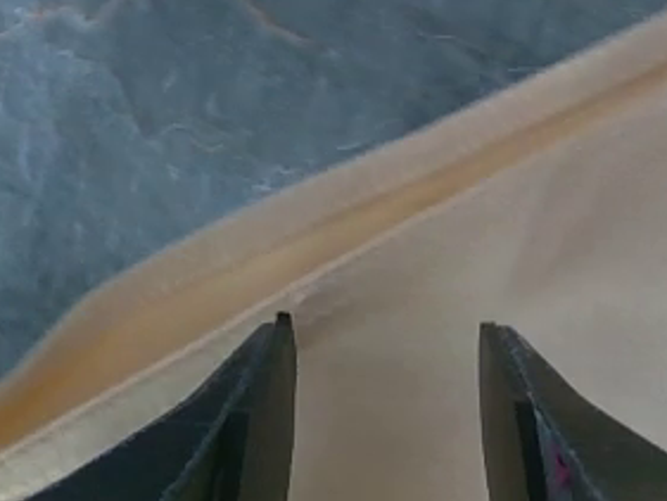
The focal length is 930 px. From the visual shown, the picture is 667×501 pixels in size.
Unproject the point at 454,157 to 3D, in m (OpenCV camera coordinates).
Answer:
(0.027, -0.021, 0.207)

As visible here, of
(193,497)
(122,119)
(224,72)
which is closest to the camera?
(193,497)

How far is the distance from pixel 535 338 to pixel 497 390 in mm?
72

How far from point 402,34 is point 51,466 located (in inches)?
5.01

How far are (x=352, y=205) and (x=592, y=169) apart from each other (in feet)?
0.191

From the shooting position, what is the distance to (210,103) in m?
0.271

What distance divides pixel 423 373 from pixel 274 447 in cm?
9.4

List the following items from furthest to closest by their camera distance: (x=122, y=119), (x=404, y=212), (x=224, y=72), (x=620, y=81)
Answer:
(x=122, y=119)
(x=224, y=72)
(x=404, y=212)
(x=620, y=81)

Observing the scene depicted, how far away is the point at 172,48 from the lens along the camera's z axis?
28.3 cm

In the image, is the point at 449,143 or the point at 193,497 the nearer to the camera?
the point at 193,497

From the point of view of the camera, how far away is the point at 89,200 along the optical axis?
315 mm

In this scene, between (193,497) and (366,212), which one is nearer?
(193,497)

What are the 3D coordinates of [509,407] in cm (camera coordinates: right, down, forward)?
(2.2, 1.9, 11.4)

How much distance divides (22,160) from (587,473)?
0.298 meters

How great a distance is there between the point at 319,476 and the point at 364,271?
61mm

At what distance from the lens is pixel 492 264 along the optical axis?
19.9cm

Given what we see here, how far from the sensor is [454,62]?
8.32 inches

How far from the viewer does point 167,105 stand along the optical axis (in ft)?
0.937

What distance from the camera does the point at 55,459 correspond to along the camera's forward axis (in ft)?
0.492

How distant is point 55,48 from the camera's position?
328 mm

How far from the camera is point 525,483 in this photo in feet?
0.326

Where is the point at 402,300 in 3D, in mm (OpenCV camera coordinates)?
(16, 11, 208)

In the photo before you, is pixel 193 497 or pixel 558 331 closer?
pixel 193 497
